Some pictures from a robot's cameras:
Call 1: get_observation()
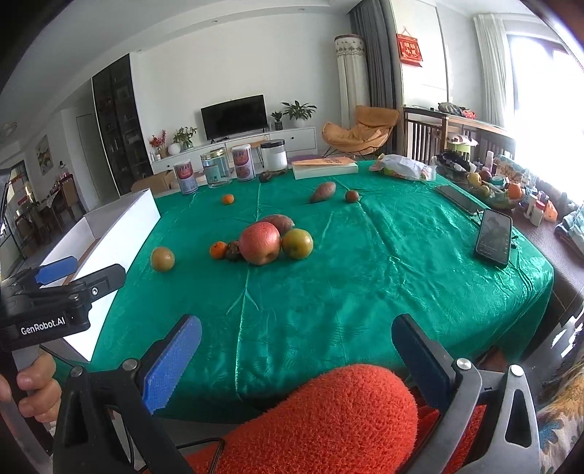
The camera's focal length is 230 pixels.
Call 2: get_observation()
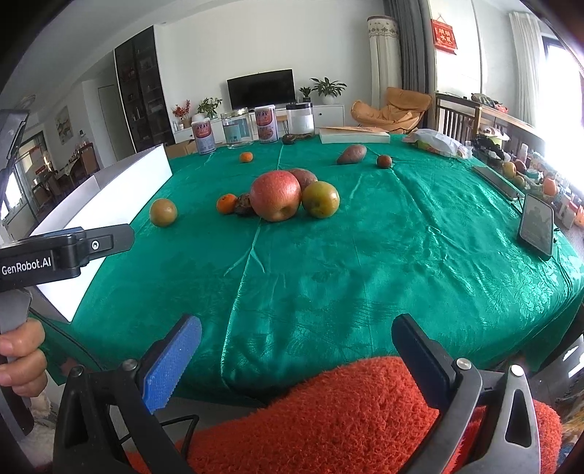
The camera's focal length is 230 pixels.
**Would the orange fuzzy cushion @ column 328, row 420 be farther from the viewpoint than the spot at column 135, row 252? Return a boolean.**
False

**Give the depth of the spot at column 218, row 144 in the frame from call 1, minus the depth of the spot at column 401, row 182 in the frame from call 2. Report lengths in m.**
2.29 meters

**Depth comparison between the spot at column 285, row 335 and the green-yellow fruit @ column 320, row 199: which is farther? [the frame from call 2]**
The green-yellow fruit @ column 320, row 199

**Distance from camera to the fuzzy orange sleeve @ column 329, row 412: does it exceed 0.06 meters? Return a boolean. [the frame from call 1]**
True

